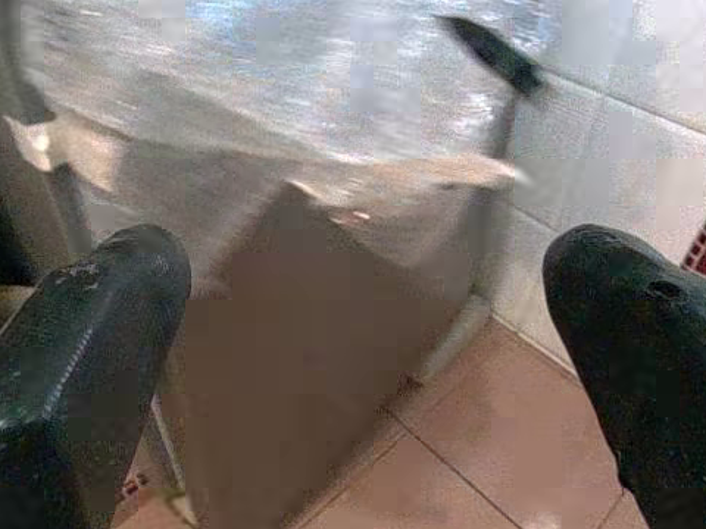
Comparing the surface at (384, 513) with the surface at (65, 475), the nearer to the camera is the surface at (65, 475).
The surface at (36, 94) has a depth from the camera of 0.393 m.
The front-to-back separation from the surface at (206, 487) back to the surface at (514, 275) is 0.301 m.
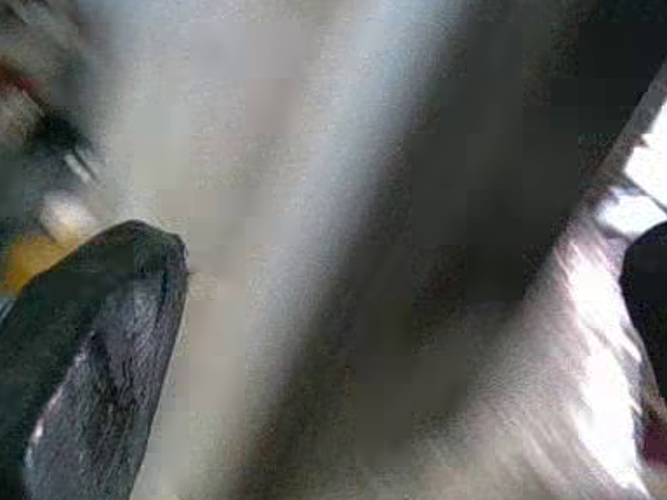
Comparing the surface at (47, 337) with the surface at (79, 77), the nearer to the camera is the surface at (47, 337).
The surface at (21, 469) has a depth from the camera of 0.060 m.
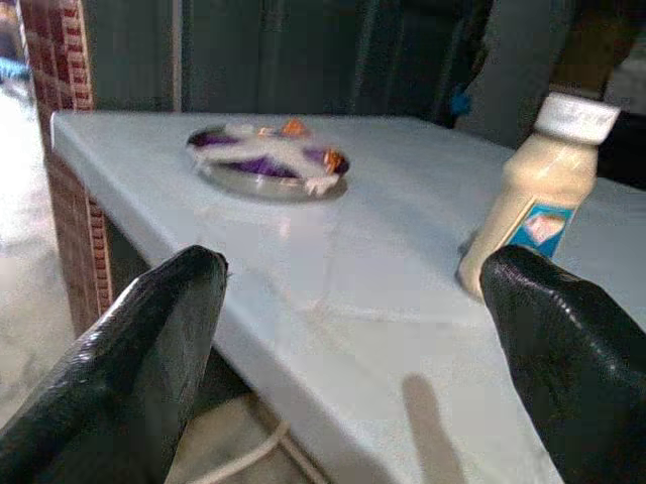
Comparing the surface at (314, 163) with the surface at (135, 227), the nearer to the camera is the surface at (135, 227).
The surface at (75, 22) has a depth from the camera of 0.496 m.
